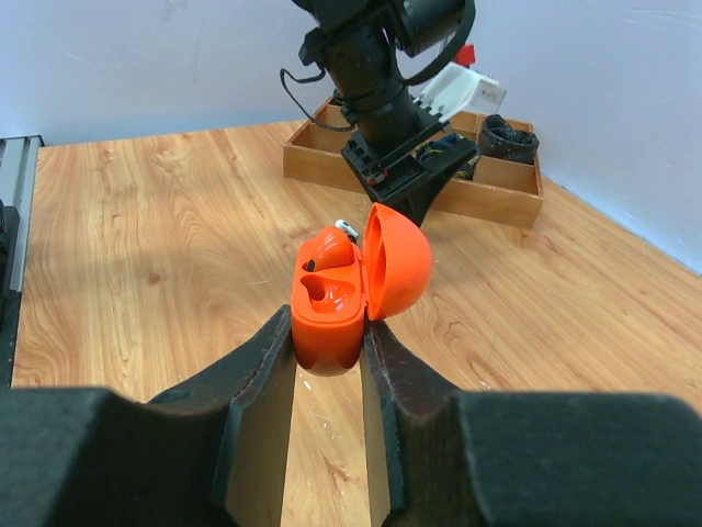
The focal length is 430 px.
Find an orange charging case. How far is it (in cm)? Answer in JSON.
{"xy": [378, 280], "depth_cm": 11.7}
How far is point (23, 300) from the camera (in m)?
0.391
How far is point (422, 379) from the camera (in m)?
0.086
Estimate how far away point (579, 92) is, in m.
0.634
